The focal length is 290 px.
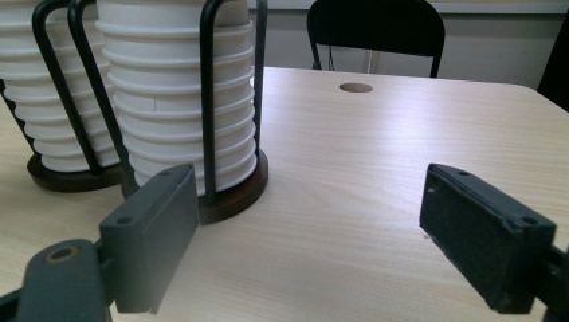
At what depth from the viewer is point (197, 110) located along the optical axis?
0.160 meters

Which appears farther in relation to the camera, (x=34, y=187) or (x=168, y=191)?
(x=34, y=187)

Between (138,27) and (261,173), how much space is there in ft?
0.396

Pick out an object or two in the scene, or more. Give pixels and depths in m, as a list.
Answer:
- holder (228, 187): 0.196 m

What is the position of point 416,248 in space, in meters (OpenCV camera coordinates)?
(0.078, 0.052, 0.171)

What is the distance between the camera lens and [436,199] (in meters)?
0.089

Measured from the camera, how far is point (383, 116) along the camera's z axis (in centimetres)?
34.2

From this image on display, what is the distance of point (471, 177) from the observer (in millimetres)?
84

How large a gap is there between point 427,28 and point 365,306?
0.881m

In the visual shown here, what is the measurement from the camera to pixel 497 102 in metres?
0.380

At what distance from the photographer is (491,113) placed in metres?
0.347

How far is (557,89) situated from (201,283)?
1.328m

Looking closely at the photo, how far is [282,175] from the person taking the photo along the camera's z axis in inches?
9.36

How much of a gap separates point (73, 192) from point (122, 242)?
0.650 ft

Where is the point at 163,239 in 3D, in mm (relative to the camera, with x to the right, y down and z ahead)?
(-31, 20, 75)

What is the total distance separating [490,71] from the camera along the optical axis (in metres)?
1.367

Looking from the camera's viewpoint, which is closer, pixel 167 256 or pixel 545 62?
pixel 167 256

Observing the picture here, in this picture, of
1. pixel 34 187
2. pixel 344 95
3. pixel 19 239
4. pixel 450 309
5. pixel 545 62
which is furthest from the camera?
pixel 545 62
